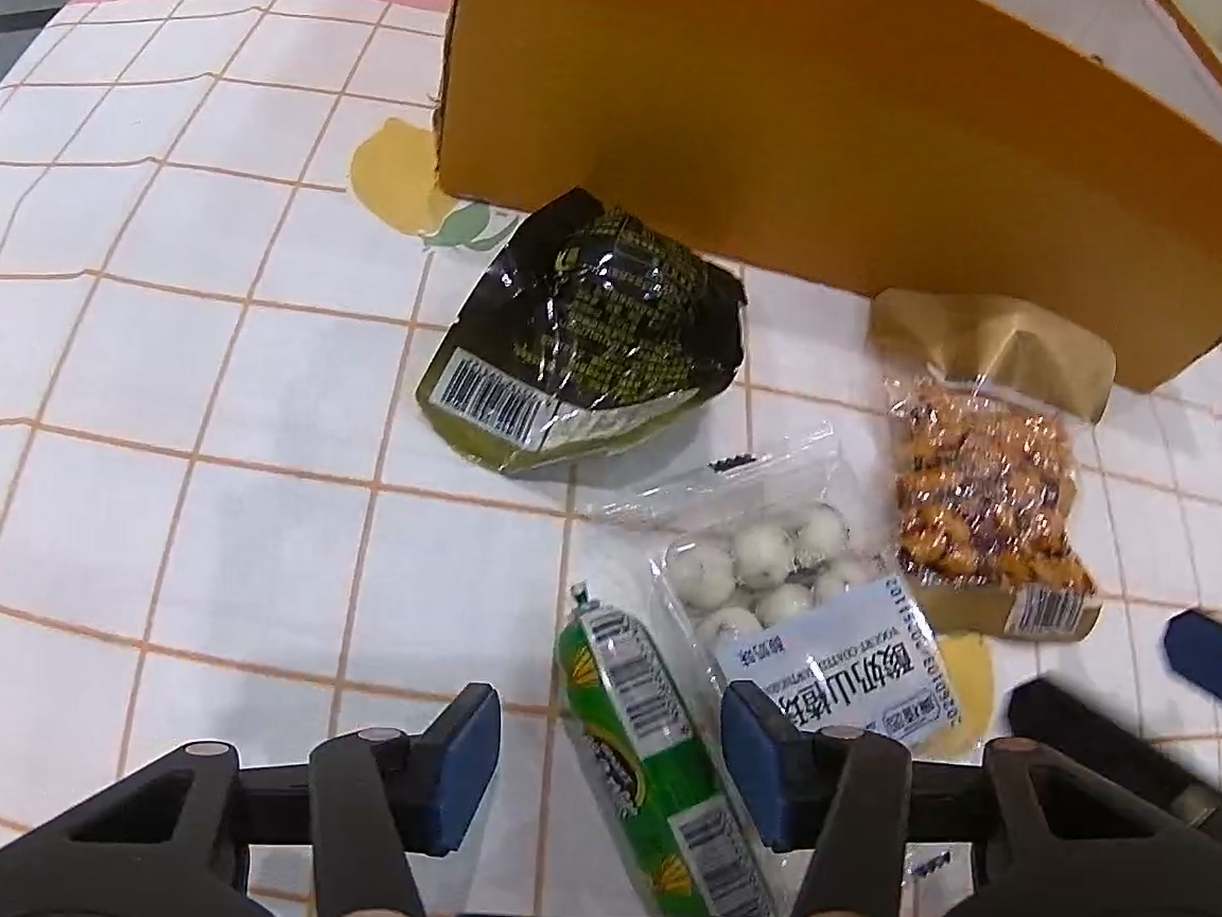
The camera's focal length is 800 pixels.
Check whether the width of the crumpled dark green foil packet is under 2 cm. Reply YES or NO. NO
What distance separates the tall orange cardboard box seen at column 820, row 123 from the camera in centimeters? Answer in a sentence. The tall orange cardboard box seen at column 820, row 123 lies at roughly 18.7 cm from the camera.
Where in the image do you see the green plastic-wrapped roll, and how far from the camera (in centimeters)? column 661, row 781, 14.3 cm
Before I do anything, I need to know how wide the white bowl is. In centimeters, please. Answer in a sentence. There isn't a white bowl in this view.
